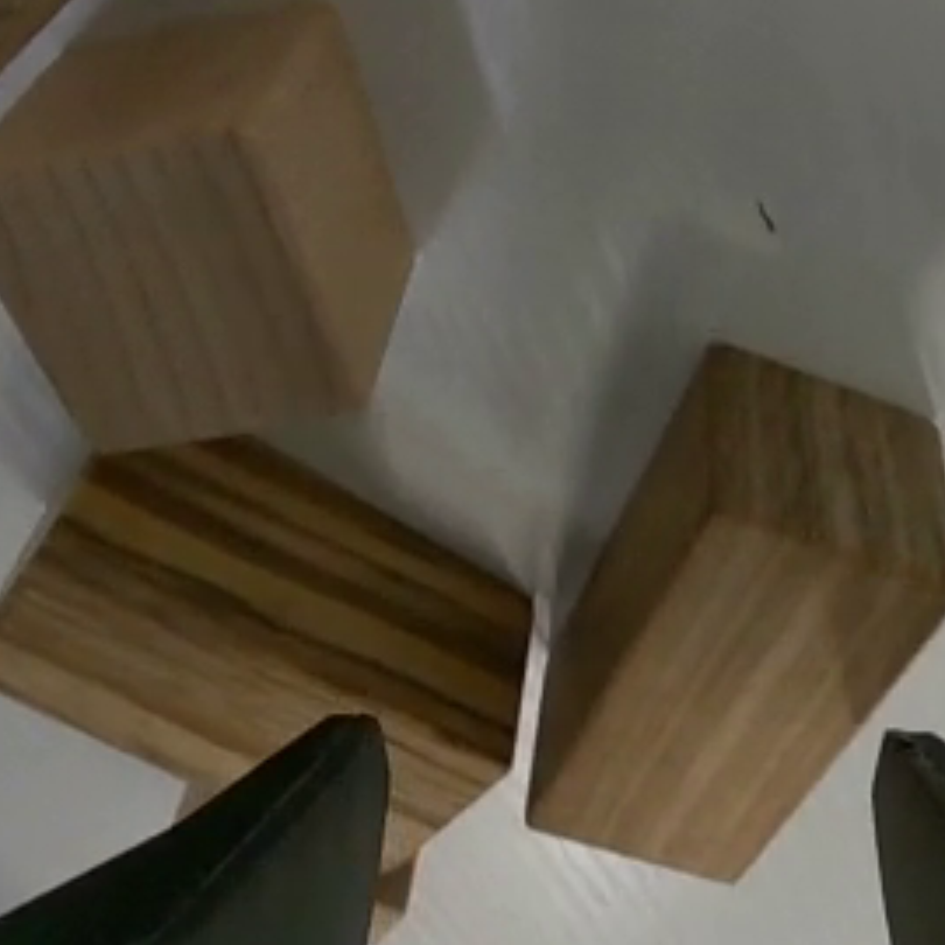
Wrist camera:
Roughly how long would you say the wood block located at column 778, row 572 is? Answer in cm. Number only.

6.4

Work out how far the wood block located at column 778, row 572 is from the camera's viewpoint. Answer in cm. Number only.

14.2

